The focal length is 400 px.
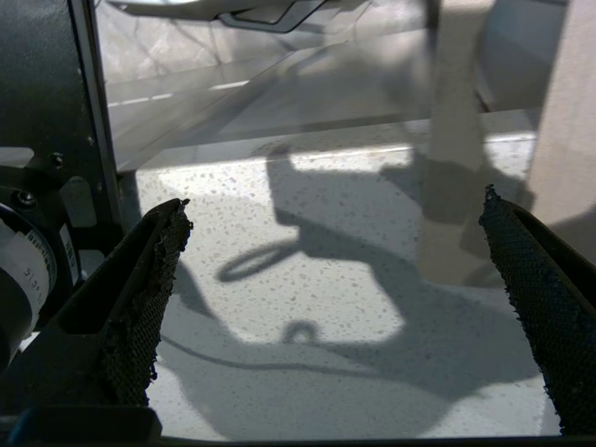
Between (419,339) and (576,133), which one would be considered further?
(419,339)

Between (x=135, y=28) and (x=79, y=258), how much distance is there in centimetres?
93.3

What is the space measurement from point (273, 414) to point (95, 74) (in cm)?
29.2

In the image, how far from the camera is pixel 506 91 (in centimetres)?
18.0

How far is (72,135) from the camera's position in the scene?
0.202m

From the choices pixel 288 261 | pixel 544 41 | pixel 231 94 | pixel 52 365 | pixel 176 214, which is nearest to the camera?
pixel 52 365

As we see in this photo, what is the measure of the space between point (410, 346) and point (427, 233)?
0.090 meters

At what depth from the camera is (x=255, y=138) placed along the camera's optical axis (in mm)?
252

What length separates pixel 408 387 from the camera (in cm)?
28.8

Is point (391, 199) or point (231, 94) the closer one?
point (391, 199)

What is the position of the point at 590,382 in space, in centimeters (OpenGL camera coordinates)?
(5.6, -3.0, -7.5)

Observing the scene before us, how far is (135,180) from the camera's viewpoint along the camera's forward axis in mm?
246

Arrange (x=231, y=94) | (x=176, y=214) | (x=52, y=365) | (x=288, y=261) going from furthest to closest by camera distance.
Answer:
(x=231, y=94) > (x=288, y=261) > (x=176, y=214) > (x=52, y=365)

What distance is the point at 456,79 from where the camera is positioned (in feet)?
0.599

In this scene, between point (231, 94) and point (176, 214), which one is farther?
point (231, 94)

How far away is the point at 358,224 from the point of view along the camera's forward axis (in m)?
0.231

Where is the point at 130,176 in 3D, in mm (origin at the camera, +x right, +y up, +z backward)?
(-103, 29, -246)

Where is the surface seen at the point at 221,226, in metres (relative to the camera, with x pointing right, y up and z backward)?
(-0.047, -0.002, -0.252)

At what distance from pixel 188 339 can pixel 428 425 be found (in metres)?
0.196

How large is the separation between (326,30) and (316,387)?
80.7 centimetres

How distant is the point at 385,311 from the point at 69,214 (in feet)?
0.647

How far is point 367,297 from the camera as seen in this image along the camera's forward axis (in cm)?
25.5

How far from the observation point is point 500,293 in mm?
226
